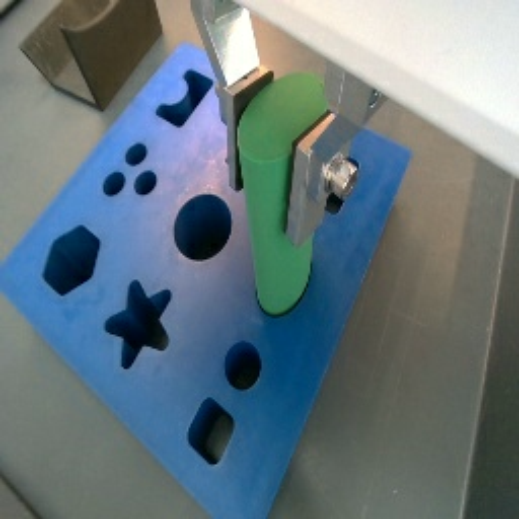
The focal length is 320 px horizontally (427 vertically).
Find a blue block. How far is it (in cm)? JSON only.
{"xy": [183, 355], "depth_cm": 19.7}
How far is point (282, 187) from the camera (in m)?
0.129
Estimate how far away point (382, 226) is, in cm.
21.8
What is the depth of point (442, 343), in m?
0.235
